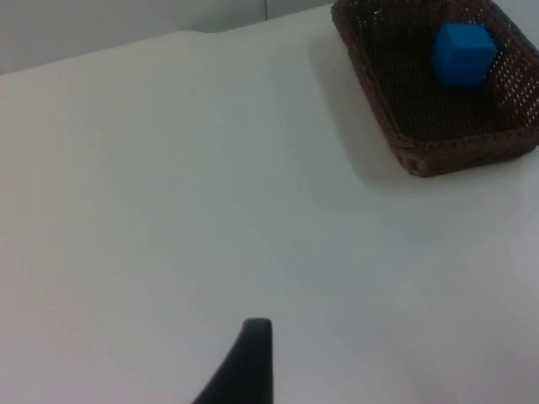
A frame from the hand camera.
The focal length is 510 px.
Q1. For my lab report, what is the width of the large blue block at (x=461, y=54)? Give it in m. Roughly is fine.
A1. 0.07

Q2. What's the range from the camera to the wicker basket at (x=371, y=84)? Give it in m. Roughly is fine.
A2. 0.53

